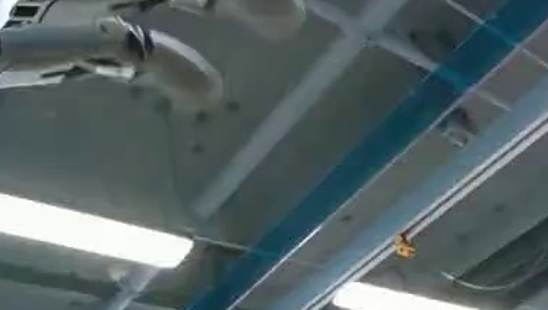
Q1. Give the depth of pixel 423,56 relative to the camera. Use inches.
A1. 88.1 in

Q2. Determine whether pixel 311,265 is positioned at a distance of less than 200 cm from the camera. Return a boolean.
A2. False

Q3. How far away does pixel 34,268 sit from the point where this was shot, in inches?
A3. 113.7 in

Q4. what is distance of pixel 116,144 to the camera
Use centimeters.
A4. 237.4 cm

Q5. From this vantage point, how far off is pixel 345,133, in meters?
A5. 2.468 m

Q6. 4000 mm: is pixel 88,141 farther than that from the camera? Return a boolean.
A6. False

